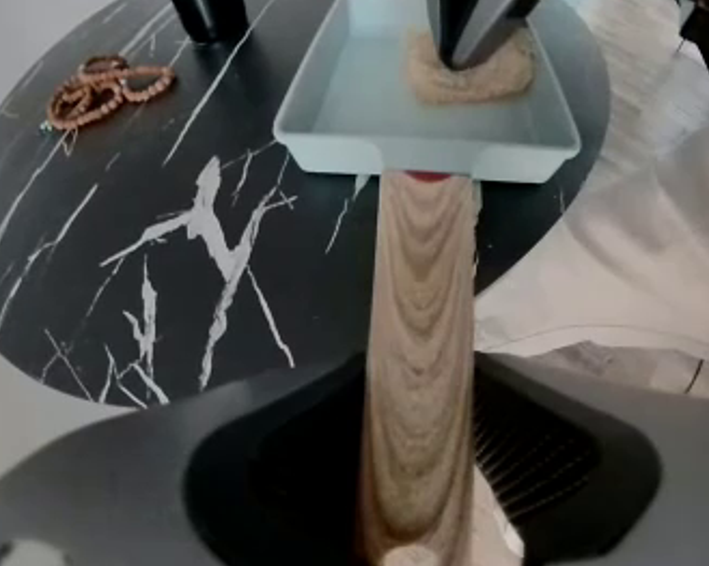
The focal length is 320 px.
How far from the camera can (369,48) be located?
0.736 feet

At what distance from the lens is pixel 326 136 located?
147 millimetres

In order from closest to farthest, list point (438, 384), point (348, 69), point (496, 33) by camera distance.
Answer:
point (438, 384) → point (496, 33) → point (348, 69)

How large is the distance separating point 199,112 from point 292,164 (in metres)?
0.105

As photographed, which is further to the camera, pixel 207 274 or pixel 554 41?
pixel 554 41

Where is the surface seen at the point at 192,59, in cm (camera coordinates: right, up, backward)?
(-16.9, 20.5, -25.9)

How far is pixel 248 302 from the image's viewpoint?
0.163 meters

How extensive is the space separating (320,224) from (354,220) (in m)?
0.019

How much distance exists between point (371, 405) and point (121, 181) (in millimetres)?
226

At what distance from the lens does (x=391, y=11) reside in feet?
0.708

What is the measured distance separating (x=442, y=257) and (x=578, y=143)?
101 millimetres

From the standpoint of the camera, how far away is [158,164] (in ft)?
0.679

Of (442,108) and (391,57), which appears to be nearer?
(442,108)

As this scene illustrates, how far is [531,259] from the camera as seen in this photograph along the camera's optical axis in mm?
156

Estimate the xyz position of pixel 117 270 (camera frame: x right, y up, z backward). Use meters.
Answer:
(-0.140, 0.001, -0.180)

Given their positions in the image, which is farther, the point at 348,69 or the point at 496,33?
the point at 348,69

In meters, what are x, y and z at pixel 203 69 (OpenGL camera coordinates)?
(-0.147, 0.183, -0.248)

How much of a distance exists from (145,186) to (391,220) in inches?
7.13

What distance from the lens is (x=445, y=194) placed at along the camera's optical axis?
117 millimetres

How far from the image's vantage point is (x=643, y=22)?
118.2cm

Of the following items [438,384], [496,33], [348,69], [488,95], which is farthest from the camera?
[348,69]

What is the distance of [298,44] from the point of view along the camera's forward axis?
24.6 cm

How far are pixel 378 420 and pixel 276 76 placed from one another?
25.5 centimetres
